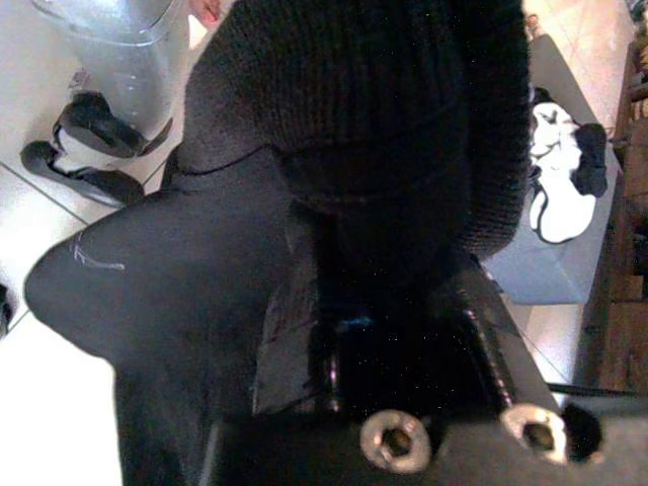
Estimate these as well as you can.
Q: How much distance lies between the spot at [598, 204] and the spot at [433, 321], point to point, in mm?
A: 1130 millimeters
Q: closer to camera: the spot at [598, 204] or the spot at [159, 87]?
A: the spot at [159, 87]
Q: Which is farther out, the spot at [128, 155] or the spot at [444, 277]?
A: the spot at [128, 155]
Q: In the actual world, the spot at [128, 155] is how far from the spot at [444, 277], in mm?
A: 408 millimeters
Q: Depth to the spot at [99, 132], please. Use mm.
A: 374 millimeters
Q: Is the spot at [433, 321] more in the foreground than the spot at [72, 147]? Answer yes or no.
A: yes
